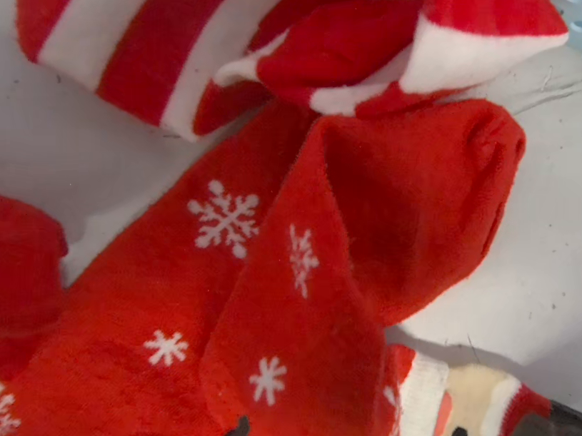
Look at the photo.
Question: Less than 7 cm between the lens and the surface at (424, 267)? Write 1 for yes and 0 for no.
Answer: 0

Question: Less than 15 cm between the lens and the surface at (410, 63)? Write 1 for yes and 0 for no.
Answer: 1

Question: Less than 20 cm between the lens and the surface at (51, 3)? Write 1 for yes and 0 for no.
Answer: 1

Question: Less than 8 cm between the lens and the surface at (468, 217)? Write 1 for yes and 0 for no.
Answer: 0

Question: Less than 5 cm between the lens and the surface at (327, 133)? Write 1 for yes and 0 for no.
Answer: 0

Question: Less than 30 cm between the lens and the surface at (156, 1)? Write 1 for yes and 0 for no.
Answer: 1

